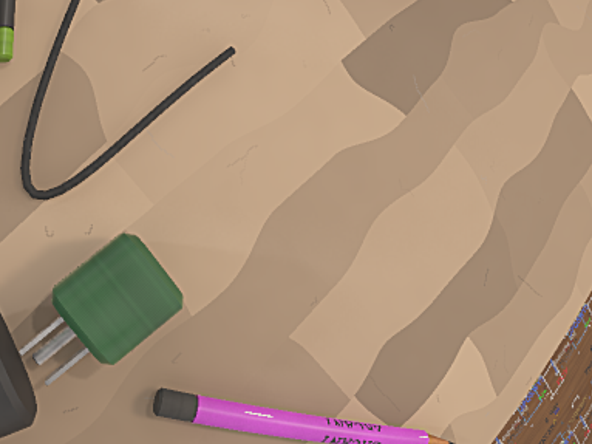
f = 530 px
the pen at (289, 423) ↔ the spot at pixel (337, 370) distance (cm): 3
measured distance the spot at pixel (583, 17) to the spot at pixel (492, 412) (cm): 26
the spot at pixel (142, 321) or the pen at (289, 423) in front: spot at pixel (142, 321)
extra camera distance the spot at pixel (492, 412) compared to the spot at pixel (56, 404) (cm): 8
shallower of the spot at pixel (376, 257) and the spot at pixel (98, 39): spot at pixel (98, 39)
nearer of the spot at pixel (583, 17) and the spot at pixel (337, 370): spot at pixel (337, 370)
